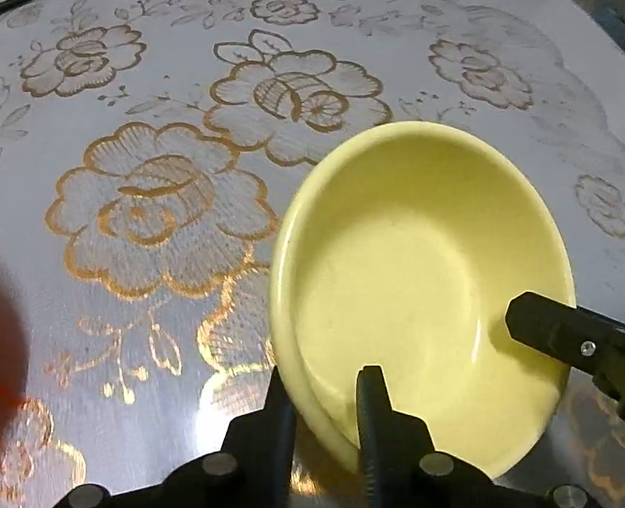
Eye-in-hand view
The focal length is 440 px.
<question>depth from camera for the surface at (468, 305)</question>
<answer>0.169 m</answer>
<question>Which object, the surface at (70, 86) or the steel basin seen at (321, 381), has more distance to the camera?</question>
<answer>No steel basin in view, so I can't say.</answer>
